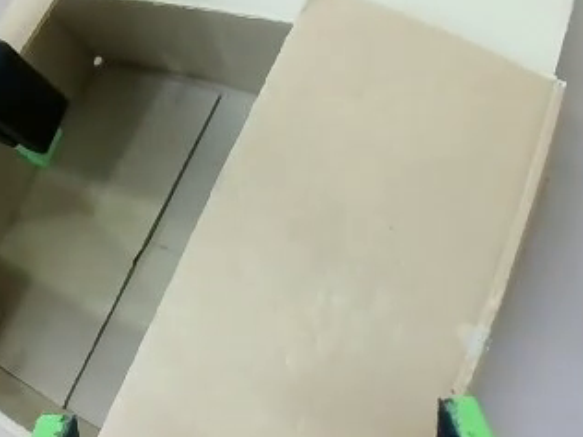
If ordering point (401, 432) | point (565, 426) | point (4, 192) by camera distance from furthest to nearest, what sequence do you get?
point (4, 192), point (565, 426), point (401, 432)

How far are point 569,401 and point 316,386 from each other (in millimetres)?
159

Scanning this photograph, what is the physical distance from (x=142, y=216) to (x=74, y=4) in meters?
0.148

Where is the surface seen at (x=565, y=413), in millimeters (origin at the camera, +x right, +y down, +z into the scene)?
(140, 96, 312)

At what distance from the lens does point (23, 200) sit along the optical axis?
17.50 inches

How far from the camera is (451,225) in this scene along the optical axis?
0.809ft

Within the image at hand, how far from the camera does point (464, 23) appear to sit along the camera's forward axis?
1.023ft

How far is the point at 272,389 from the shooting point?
0.232 meters

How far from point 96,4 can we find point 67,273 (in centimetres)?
17.8

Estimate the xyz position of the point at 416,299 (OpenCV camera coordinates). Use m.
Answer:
(0.045, 0.029, 0.238)

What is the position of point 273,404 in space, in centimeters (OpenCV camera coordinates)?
(-0.5, 6.5, 23.0)

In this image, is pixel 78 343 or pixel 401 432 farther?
pixel 78 343

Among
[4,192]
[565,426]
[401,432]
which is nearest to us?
[401,432]

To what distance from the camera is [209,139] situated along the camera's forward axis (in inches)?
17.11

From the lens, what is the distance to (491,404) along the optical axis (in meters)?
0.328

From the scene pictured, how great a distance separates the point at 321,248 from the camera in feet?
0.810

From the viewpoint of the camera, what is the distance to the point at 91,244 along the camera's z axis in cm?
43.1

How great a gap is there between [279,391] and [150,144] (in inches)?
10.07

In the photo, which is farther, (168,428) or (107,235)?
(107,235)

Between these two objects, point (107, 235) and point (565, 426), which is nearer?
point (565, 426)

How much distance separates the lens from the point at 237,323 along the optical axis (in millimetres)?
240

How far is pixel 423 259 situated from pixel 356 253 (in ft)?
0.080

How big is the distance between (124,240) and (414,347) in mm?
248
